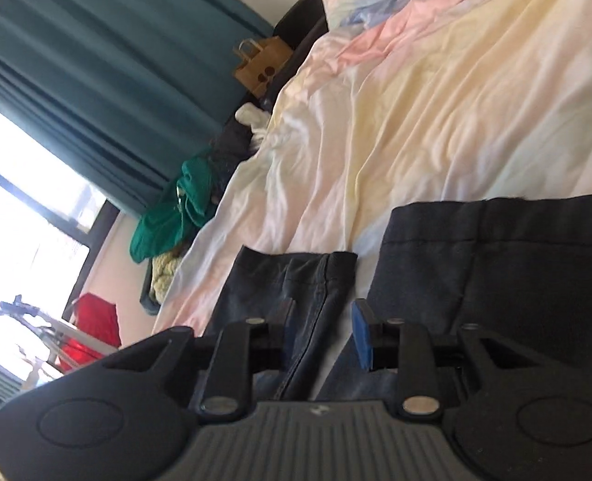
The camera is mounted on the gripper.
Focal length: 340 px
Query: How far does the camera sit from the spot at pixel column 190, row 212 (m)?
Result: 1.34m.
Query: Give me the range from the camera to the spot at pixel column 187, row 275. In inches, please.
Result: 24in.
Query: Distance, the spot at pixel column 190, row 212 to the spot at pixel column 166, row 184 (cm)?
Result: 37cm.
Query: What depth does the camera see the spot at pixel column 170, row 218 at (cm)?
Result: 146cm.
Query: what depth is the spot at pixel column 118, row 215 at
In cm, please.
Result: 164cm.
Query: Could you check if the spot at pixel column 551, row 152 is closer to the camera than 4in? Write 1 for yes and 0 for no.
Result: 0
